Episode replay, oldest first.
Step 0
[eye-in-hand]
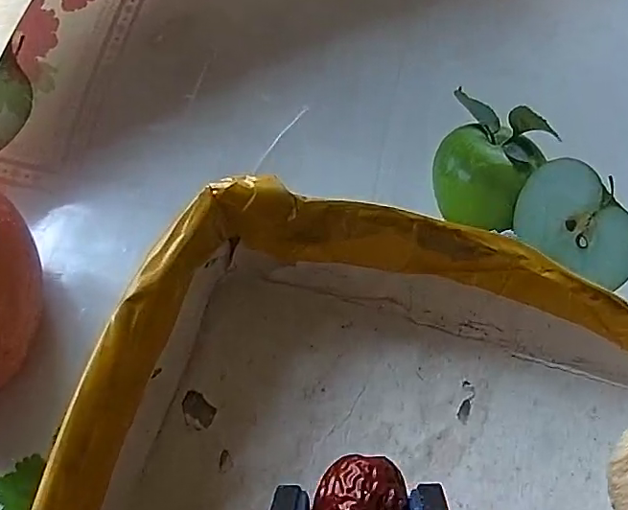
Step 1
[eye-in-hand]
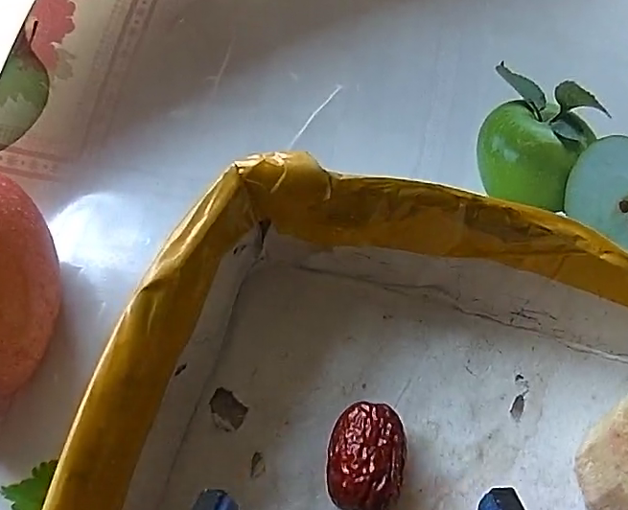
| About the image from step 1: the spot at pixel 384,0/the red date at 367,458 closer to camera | red date at 367,458 |
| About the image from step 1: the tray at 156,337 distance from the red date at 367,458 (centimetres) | 6 |
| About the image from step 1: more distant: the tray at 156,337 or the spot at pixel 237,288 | spot at pixel 237,288 |
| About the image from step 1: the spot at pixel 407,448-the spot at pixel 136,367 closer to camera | spot at pixel 136,367 |
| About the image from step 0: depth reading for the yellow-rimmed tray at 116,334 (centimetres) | 14 |
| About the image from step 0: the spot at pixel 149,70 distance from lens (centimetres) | 23 |
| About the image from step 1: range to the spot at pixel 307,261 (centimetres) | 18 |
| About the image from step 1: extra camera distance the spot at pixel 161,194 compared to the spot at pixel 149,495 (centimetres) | 6 |
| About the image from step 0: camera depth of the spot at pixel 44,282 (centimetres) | 20 |
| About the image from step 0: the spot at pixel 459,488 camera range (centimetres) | 17 |
